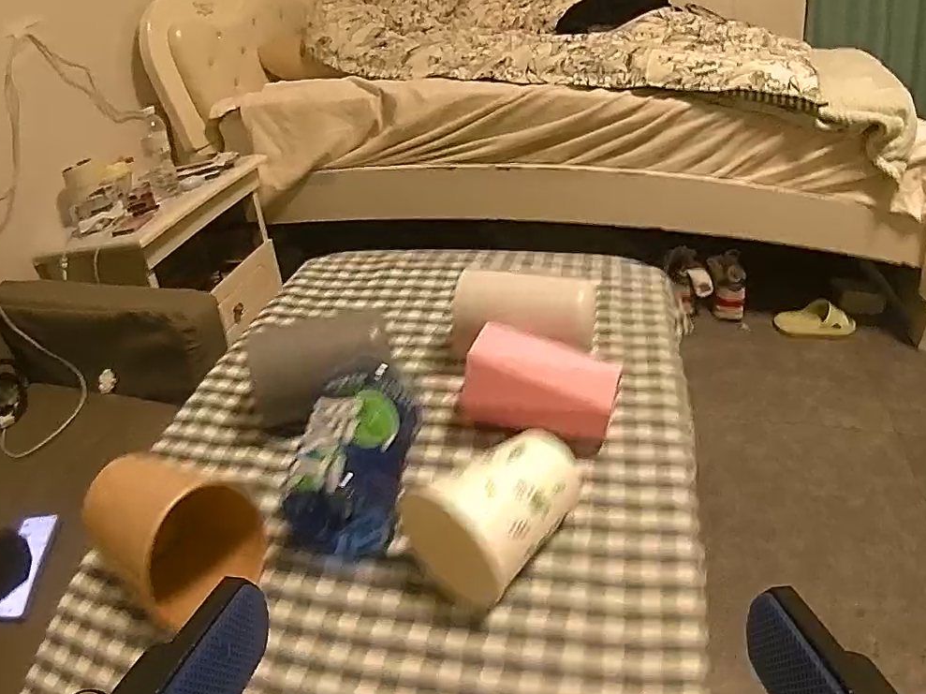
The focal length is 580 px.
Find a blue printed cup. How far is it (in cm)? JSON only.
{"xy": [350, 469], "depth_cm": 29.0}
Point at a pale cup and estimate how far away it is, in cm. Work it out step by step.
Location: (524, 305)
Endpoints: (451, 312), (595, 316)
Span in pixels = √((595 - 451)² + (316 - 312)²) = 144 px
Real span ≈ 10.5 cm
Depth = focal length · real span / span in pixels = 580 · 10.5 / 144 = 42.3 cm
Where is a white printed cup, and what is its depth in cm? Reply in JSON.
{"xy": [491, 525], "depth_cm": 26.6}
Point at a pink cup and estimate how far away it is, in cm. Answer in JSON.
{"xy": [538, 380], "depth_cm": 36.1}
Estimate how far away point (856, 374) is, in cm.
125.6
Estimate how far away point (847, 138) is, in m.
1.039
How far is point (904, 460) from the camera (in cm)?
103.1
